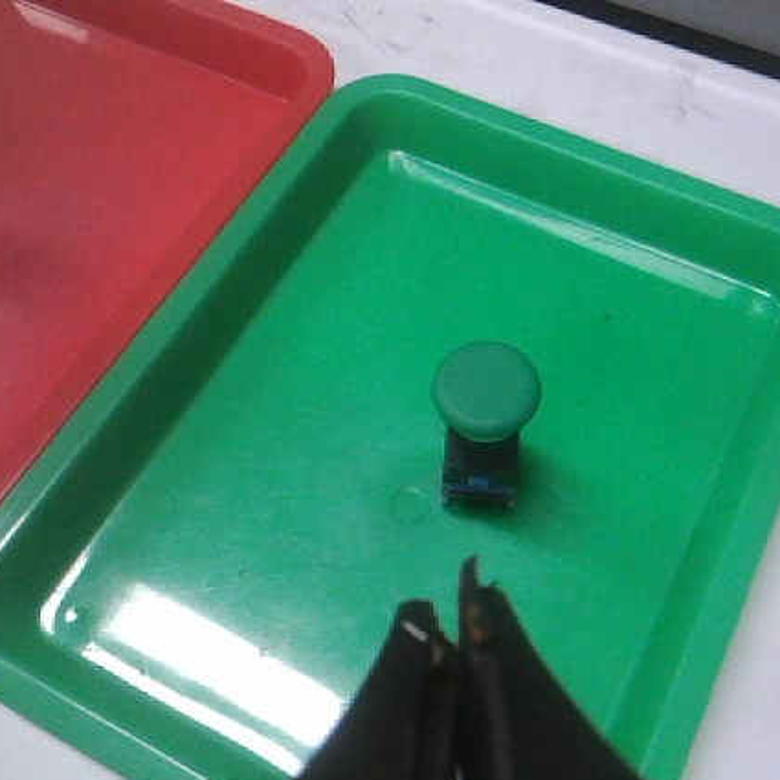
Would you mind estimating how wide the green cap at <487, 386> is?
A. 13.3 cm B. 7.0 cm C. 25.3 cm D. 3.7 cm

D

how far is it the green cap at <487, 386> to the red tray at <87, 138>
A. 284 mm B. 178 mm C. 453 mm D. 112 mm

A

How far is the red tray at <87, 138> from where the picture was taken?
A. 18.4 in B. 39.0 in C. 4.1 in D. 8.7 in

A

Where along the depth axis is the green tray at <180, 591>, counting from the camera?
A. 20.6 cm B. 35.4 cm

B

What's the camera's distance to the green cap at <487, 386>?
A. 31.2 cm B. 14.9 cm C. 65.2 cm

A

